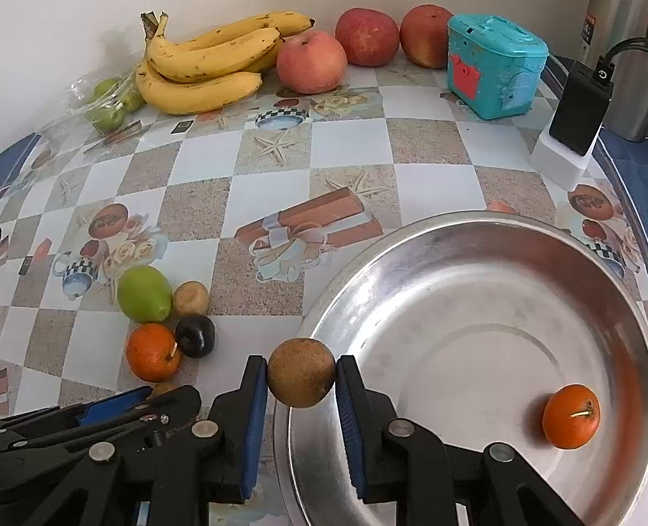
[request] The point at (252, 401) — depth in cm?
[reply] 8.6 cm
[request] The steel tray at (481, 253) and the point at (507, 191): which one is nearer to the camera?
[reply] The steel tray at (481, 253)
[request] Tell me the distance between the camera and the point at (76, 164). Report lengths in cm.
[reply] 33.5 cm
